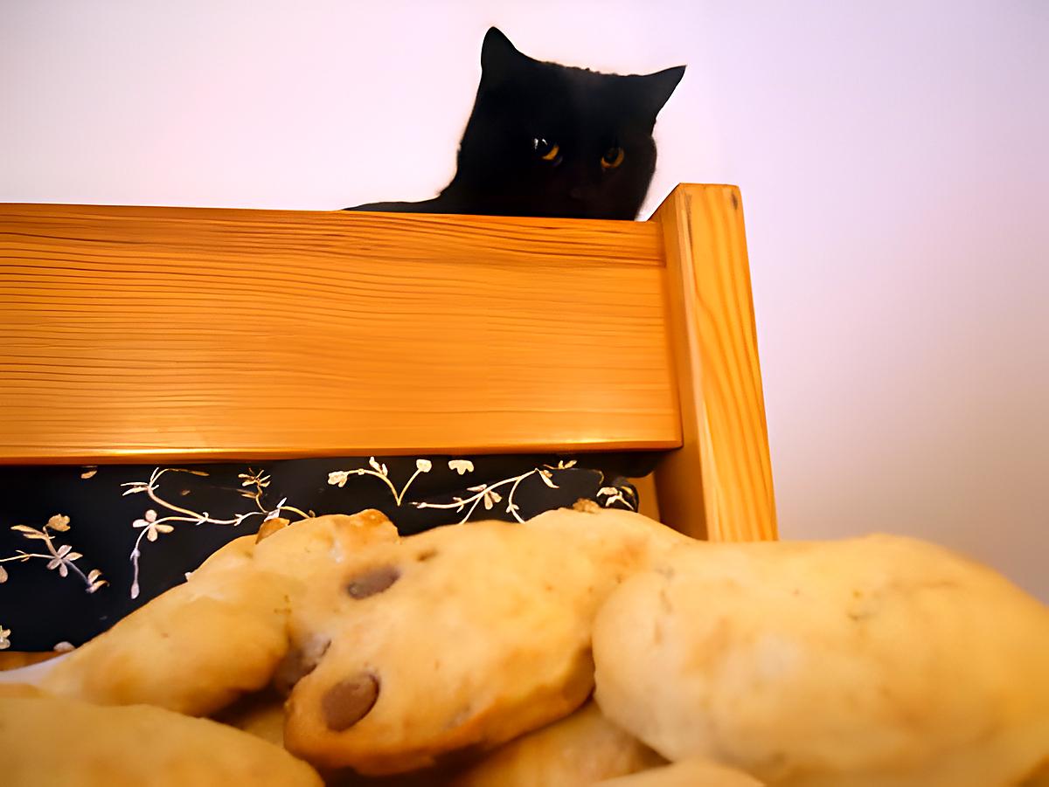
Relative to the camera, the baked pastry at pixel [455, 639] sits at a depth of 18.9 cm.
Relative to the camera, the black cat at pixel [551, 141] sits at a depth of 49.5 cm.
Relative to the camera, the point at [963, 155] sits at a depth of 51.8 cm.
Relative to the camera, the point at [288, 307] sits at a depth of 35.0 cm.
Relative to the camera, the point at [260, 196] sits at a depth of 49.9 cm.
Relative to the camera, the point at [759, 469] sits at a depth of 32.3 cm.
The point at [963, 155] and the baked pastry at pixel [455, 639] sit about 46.9 cm from each other.
